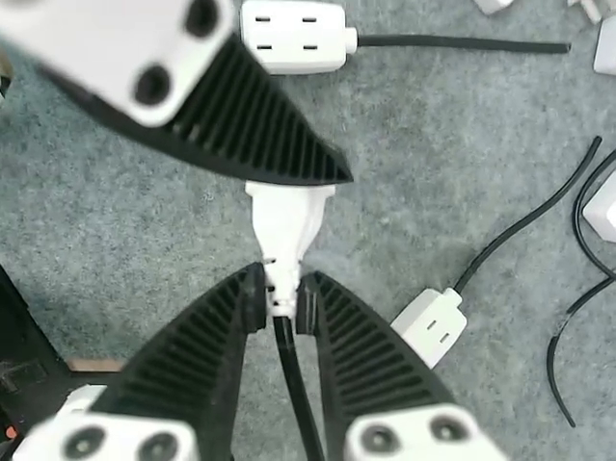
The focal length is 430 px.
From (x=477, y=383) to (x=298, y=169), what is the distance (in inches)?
8.52

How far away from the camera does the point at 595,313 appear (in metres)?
0.280

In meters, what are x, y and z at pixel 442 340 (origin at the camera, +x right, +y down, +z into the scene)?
(0.078, 0.063, 0.249)

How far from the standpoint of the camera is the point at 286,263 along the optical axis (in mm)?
140

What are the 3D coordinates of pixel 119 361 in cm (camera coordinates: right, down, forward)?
(-10.3, 7.1, 23.9)

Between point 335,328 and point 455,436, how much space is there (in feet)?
0.132

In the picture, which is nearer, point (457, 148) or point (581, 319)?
point (457, 148)

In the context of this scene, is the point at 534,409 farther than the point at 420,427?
Yes

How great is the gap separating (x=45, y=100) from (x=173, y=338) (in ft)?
0.583

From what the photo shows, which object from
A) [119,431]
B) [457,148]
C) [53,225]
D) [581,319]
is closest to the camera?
[119,431]

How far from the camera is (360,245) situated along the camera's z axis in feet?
0.828

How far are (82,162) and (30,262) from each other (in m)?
0.058

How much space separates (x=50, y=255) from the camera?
0.749ft

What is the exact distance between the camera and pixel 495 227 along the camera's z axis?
26.3cm

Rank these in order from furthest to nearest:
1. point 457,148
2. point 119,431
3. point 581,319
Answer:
point 581,319 > point 457,148 > point 119,431

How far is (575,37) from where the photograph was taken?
259mm

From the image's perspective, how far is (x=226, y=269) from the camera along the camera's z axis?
0.796 feet

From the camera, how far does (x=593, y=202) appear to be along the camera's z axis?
270mm

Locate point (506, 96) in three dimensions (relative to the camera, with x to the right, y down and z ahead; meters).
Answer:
(0.118, -0.079, 0.256)

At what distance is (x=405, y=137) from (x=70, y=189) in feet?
0.597

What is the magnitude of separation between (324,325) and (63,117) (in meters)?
0.186

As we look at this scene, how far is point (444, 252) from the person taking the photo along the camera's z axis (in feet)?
0.853
